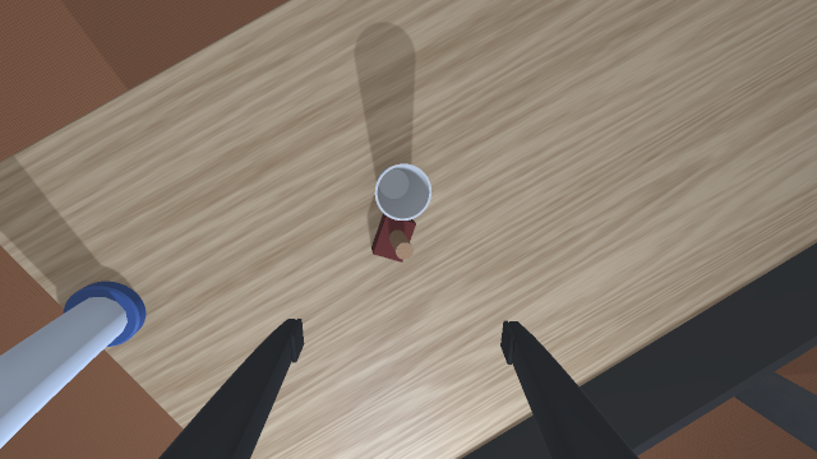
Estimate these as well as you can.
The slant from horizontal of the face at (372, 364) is 0°.
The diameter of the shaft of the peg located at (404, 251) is 2.3 cm.
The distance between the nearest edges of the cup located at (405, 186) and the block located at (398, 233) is 1.3 cm.
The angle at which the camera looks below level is 72°.
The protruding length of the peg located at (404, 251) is 6.4 cm.
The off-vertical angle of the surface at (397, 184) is 90°.
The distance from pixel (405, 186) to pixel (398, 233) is 7.8 cm.
